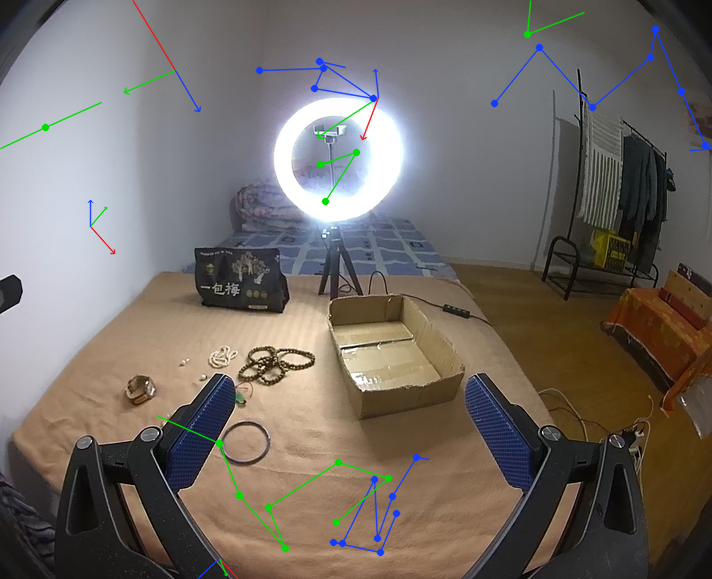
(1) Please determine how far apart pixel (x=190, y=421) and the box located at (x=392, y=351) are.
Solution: 17.6 inches
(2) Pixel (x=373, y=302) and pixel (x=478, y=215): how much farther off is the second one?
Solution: 46.8 inches
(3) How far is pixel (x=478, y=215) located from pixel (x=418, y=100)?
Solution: 35.7 inches
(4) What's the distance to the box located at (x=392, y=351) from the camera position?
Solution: 19.5 inches
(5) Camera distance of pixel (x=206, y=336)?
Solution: 20.3 inches
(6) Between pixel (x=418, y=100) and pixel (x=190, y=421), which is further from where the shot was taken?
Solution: Pixel (x=418, y=100)
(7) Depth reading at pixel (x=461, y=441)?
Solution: 12.6 inches
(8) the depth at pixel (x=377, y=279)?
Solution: 31.6 inches
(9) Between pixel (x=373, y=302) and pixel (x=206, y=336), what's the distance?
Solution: 14.2 inches
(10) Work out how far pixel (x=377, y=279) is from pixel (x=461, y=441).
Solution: 21.6 inches
